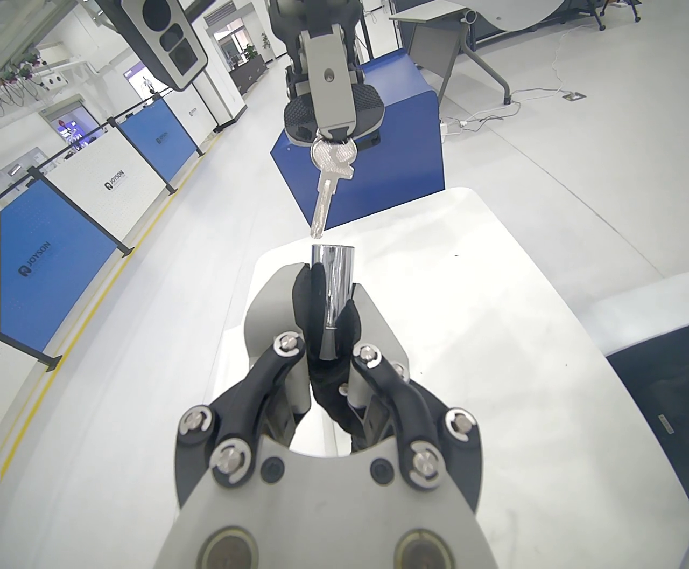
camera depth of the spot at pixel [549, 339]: 1.1 feet
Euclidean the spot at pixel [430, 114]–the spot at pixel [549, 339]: 1.7 feet
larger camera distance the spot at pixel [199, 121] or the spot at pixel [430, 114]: The spot at pixel [199, 121]
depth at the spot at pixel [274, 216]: 7.2 feet
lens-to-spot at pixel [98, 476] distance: 4.0 feet
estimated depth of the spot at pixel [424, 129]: 1.9 feet
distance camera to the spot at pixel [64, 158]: 8.5 feet
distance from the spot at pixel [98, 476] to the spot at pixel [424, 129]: 6.7 feet
